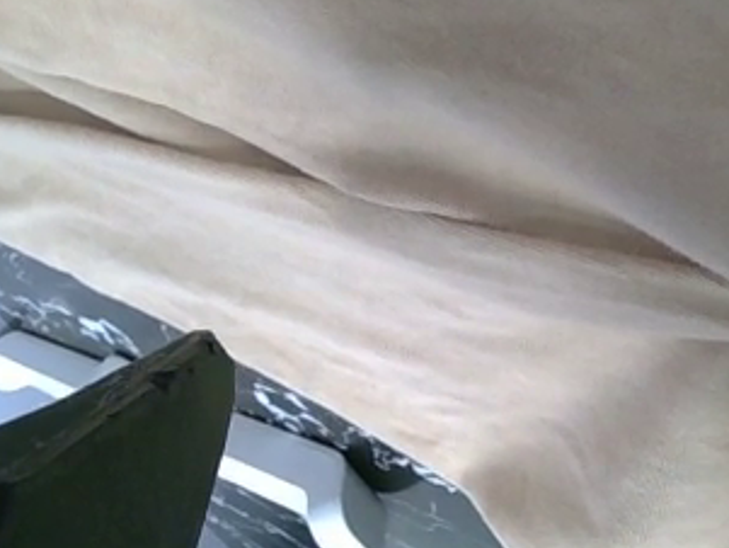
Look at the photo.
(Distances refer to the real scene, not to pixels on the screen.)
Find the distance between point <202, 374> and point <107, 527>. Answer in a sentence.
A string stretched from point <202, 374> to point <107, 527> would measure 3.3 centimeters.

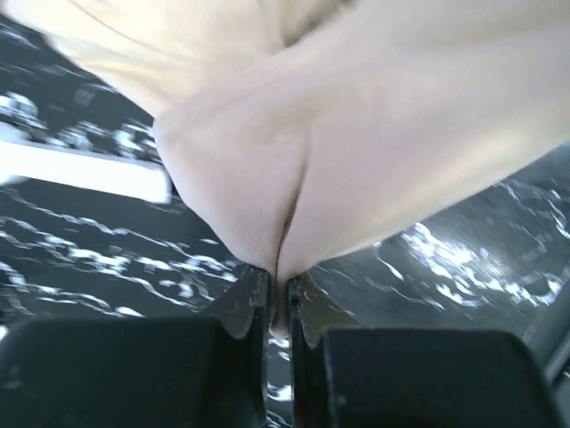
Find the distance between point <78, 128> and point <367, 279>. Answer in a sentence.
A string stretched from point <78, 128> to point <367, 279> would measure 29.7 centimeters.

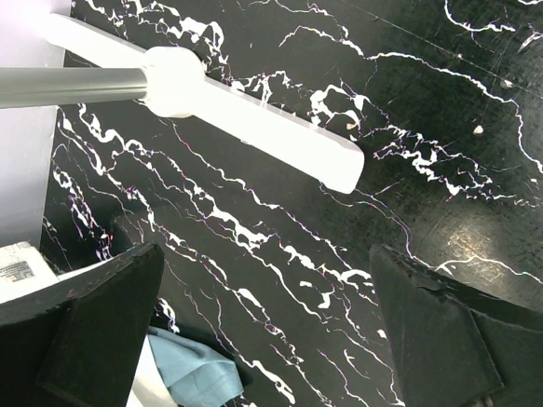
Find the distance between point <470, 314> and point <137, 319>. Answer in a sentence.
A string stretched from point <470, 314> to point <137, 319> would measure 10.1 centimeters.

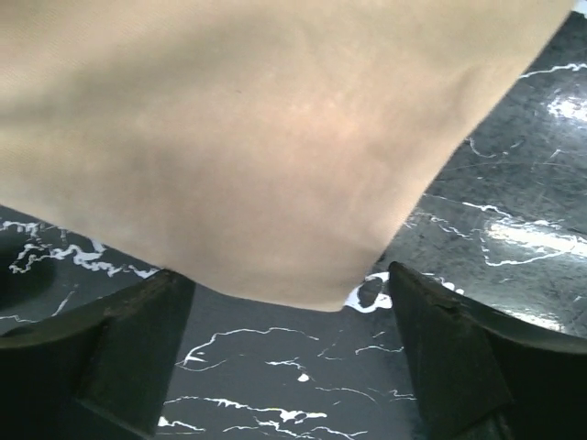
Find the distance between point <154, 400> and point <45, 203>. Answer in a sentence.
A string stretched from point <154, 400> to point <45, 203> would measure 7.9 centimeters.

